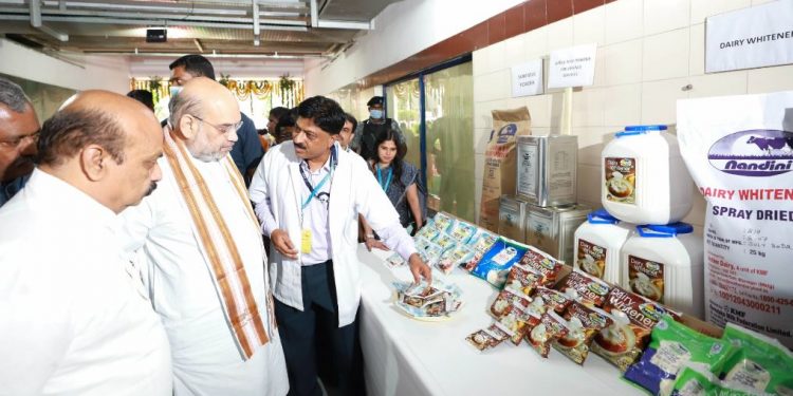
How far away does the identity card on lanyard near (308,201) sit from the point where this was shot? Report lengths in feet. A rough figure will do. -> 7
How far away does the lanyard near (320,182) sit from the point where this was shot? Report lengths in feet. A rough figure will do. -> 7
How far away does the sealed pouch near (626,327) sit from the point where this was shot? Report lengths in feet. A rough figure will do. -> 5
